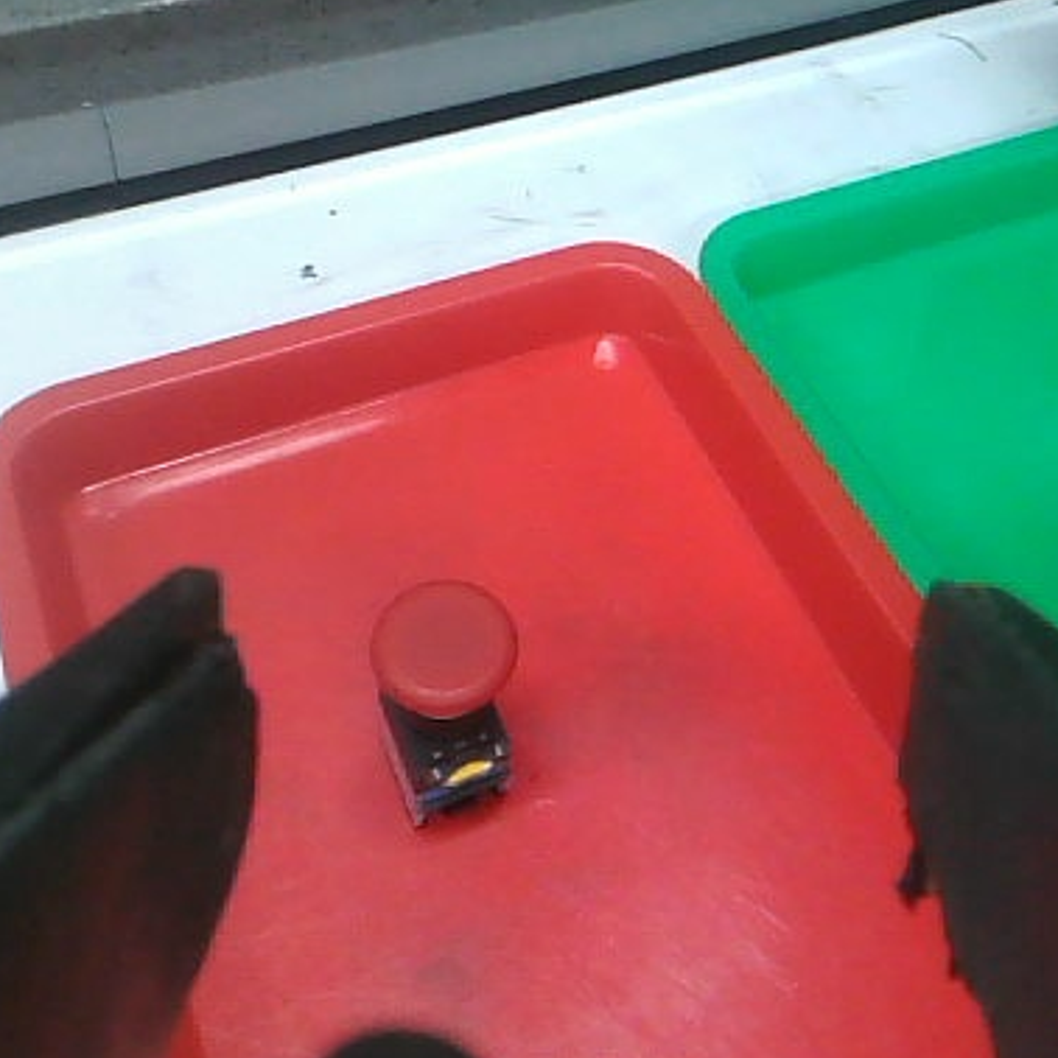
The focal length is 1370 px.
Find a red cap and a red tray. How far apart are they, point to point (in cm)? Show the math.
Red cap: at (443, 642), depth ≈ 35.6 cm
Red tray: at (673, 911), depth ≈ 38.9 cm
Offset in the image plane ≈ 10.2 cm
Depth offset = 38.9 − 35.6 = 3.3 cm
Straight-line distance = √(offset in the image plane² + depth offset²) = √(10.2² + 3.3²) = 10.7 cm
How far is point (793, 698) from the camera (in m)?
0.435
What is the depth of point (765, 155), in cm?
61.6
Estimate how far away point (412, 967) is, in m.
0.373
